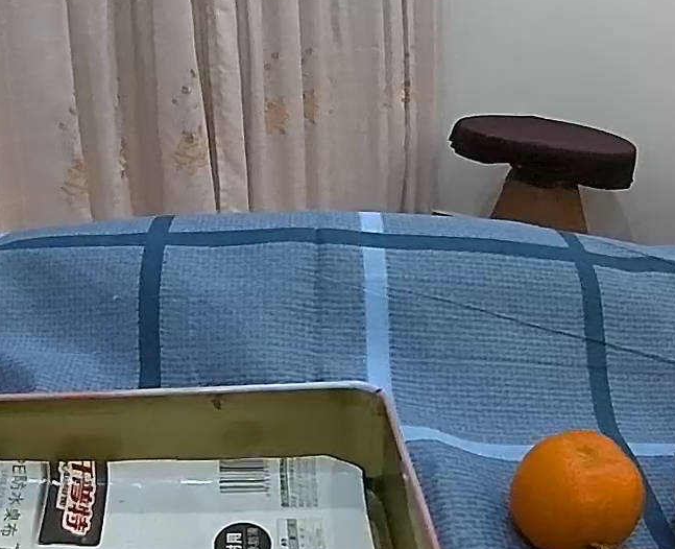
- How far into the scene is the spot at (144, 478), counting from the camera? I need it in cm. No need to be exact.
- 22 centimetres
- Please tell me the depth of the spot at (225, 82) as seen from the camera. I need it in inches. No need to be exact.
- 55 inches
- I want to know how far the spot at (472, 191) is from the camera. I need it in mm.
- 2606 millimetres
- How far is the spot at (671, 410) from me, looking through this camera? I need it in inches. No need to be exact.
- 11 inches
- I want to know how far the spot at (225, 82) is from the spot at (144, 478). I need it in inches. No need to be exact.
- 51 inches
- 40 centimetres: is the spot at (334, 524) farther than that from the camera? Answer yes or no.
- no
